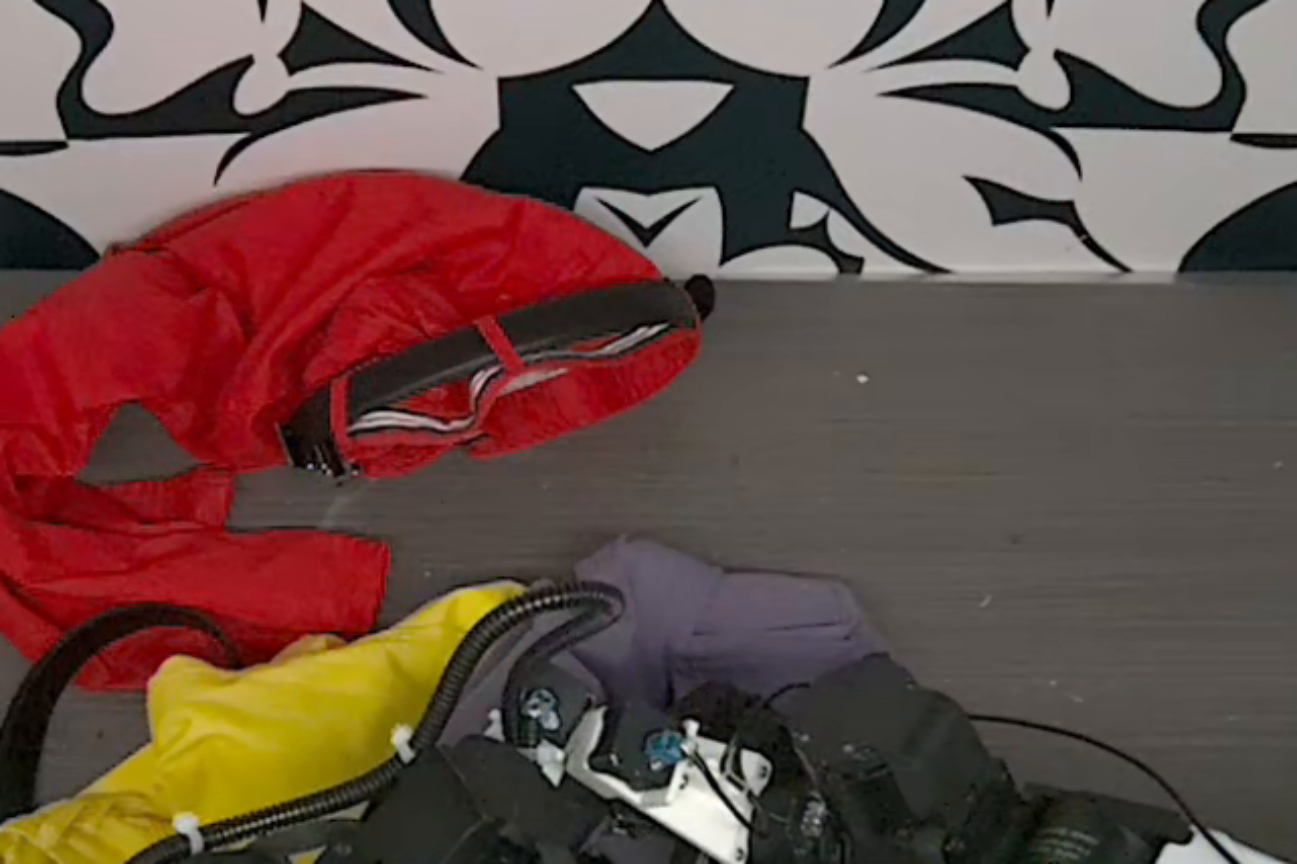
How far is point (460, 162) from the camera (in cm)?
118.6
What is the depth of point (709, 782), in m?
0.648
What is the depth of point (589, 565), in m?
0.985
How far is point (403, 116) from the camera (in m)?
1.142
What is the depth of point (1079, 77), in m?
1.129
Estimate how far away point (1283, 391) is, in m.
1.185
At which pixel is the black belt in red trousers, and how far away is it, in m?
(316, 436), 1.031 m
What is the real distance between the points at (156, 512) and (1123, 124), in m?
0.770
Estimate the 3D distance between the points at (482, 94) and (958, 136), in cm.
36.1
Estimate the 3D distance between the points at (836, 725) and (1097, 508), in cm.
57.0
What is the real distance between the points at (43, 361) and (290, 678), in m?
0.320
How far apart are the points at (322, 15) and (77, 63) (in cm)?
18.3
